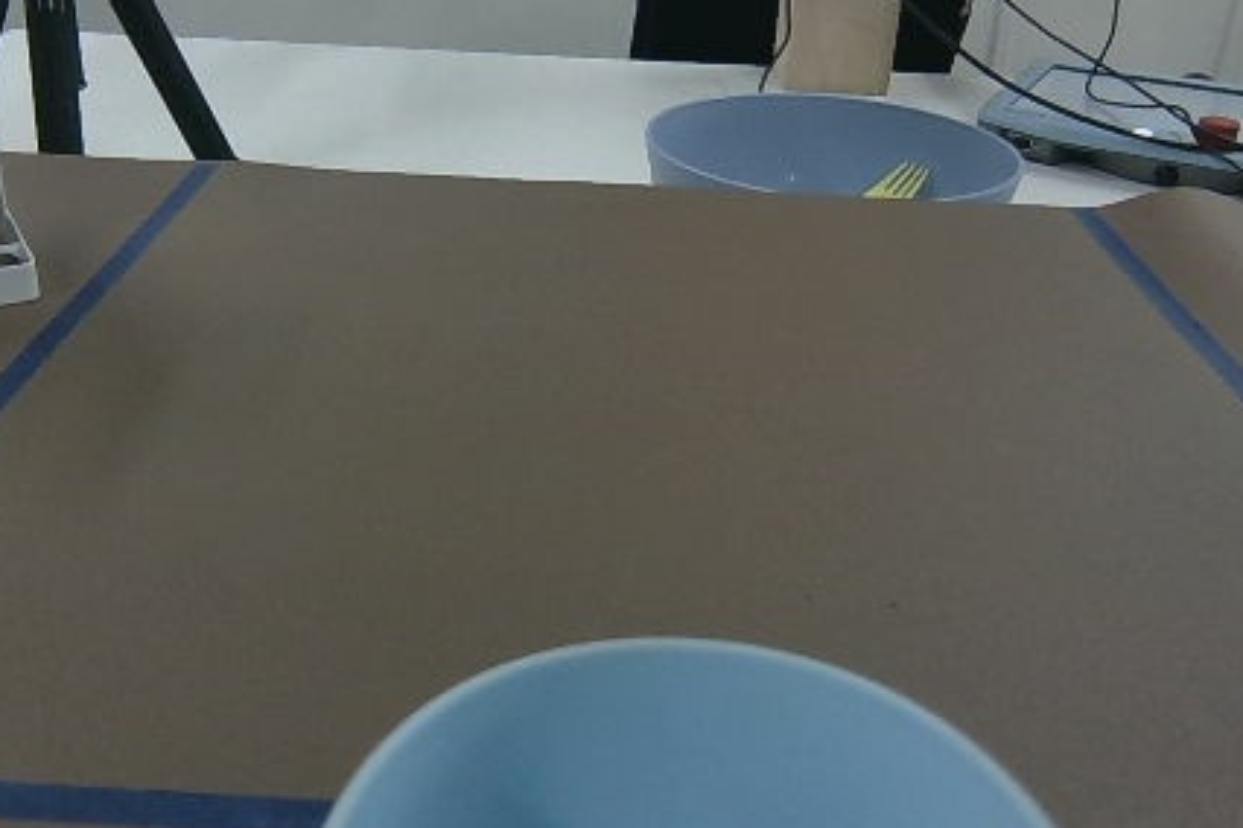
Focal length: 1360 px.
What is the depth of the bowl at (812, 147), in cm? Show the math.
Actual span: about 19.5 cm
Edge pixels: (648, 136), (1015, 154)
Apparent span = sqrt((1015 - 648)^2 + (154 - 136)^2) = 367 px
Depth = focal length * actual span / apparent span = 1360 * 19.5 / 367 = 72.3 cm
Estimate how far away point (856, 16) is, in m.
1.150
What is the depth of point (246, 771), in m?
0.278
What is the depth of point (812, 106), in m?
0.800
